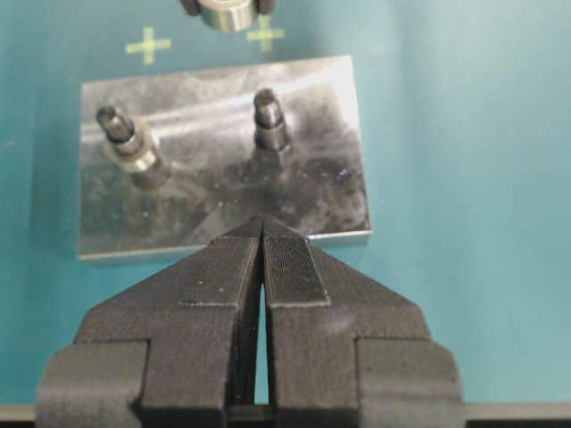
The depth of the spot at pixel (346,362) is 7.5 cm.
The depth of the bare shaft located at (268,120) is 25.2 cm.
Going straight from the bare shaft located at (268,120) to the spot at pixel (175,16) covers 13.6 cm.
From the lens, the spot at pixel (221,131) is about 30.0 cm away.
